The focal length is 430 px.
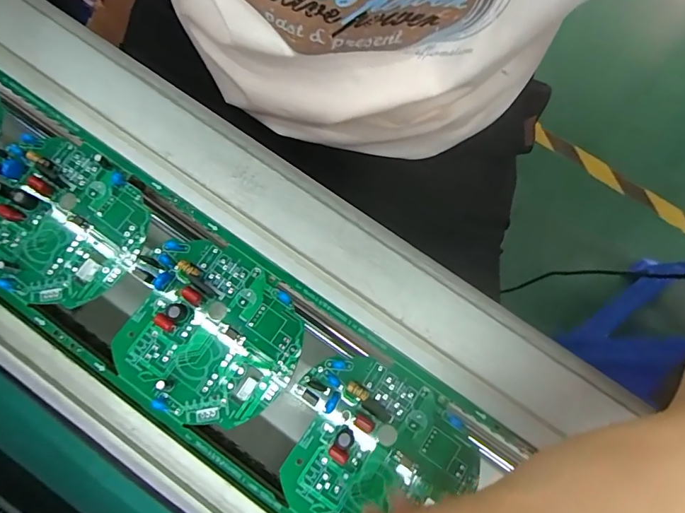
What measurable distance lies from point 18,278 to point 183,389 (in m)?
0.104

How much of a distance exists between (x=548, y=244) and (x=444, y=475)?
3.215 ft

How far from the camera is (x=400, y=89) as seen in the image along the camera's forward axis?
0.280m

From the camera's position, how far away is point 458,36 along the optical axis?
24.6 centimetres

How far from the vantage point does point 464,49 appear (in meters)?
0.245

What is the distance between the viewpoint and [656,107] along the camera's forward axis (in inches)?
39.28

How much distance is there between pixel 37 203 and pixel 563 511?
0.269 metres

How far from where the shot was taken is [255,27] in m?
0.263

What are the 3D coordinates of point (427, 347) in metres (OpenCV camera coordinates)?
(0.041, 0.044, 0.212)

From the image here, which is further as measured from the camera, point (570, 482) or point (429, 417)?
point (429, 417)

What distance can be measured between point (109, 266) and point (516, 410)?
21.7 cm

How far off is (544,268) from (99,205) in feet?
3.413

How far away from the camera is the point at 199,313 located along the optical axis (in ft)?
0.723

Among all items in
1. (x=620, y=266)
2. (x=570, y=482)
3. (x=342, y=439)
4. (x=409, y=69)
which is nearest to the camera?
(x=570, y=482)

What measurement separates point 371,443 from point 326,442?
0.022 metres

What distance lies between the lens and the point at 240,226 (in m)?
0.225

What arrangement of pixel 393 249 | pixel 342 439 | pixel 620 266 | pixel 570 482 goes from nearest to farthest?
pixel 570 482, pixel 342 439, pixel 393 249, pixel 620 266

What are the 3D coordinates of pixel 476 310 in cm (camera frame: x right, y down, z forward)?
(6.7, 2.7, 21.7)

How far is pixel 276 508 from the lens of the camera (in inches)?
8.00

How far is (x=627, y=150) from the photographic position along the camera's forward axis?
3.368 ft

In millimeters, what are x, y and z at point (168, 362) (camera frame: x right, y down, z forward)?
(-88, 54, 215)

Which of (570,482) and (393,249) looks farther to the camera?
(393,249)

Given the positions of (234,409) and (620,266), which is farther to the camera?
(620,266)
